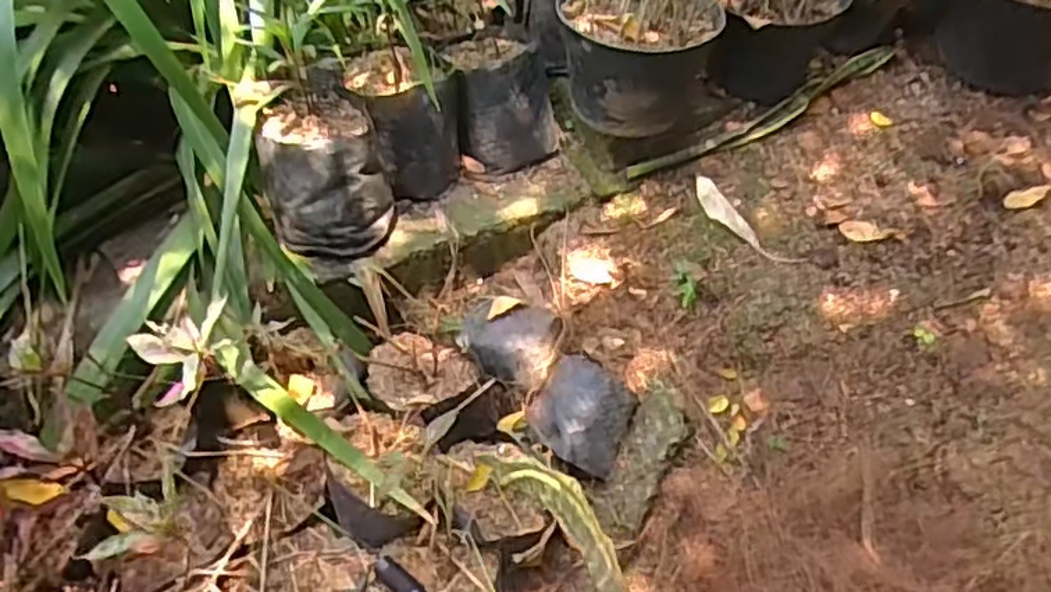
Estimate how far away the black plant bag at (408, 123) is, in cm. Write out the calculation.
Opposite edges: (374, 50), (443, 193)
Actual size ≈ 18.2 cm
Size in the image = √((443 − 374)² + (193 − 50)²) = 159 px
Focal length ≈ 790 px
Distance from the camera = focal length × actual size ÷ size in the image = 790 × 18.2 ÷ 159 = 90.4 cm
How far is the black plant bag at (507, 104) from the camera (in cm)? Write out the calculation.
Opposite edges: (489, 35), (514, 171)
Actual size ≈ 16.9 cm
Size in the image = √((514 − 489)² + (171 − 35)²) = 138 px
Distance from the camera = focal length × actual size ÷ size in the image = 790 × 16.9 ÷ 138 = 96.7 cm
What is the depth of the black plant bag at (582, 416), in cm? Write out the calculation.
Opposite edges: (608, 369), (557, 458)
Actual size ≈ 10.4 cm
Size in the image = √((608 − 557)² + (458 − 369)²) = 103 px
Distance from the camera = focal length × actual size ÷ size in the image = 790 × 10.4 ÷ 103 = 79.8 cm
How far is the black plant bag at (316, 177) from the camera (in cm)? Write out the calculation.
Opposite edges: (329, 93), (330, 261)
Actual size ≈ 17.9 cm
Size in the image = √((330 − 329)² + (261 − 93)²) = 168 px
Distance from the camera = focal length × actual size ÷ size in the image = 790 × 17.9 ÷ 168 = 84.2 cm
